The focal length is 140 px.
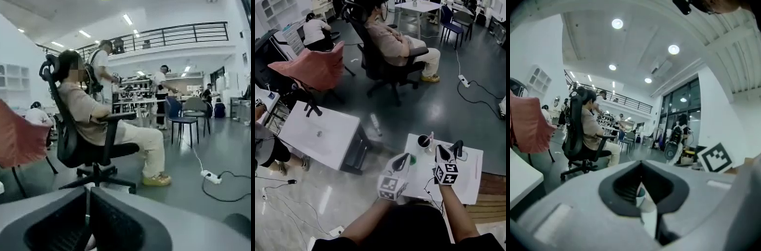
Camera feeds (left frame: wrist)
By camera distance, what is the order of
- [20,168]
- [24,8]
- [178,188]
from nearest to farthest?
[178,188]
[20,168]
[24,8]

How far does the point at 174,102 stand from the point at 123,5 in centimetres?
560.6

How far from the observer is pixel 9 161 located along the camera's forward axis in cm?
89.6

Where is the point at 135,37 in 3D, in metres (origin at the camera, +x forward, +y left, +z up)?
(5.619, -0.574, 3.778)

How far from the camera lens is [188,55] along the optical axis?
5.00 m

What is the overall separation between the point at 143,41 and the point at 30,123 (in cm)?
611.0

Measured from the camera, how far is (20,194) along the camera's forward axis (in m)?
1.00

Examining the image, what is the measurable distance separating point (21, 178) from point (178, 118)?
2471mm

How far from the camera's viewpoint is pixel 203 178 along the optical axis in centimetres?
140.4

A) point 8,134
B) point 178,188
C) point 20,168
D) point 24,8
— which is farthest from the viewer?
point 24,8

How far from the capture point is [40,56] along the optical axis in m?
3.51

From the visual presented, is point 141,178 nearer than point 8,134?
No

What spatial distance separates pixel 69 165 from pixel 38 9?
7669 millimetres

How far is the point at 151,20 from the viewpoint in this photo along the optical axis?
17.586 feet

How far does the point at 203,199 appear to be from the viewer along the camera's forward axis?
1.09 m

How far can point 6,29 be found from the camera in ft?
7.50

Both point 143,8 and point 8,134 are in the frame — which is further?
point 143,8

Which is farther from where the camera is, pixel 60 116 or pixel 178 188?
pixel 178 188

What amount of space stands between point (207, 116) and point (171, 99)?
1.07m

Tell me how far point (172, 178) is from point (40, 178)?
1.42 m

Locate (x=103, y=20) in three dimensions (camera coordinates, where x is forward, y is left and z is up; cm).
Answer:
(594.3, 83.0, 523.4)

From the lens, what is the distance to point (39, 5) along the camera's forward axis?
432.6 cm

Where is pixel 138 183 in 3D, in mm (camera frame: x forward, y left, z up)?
(1365, -146, -567)
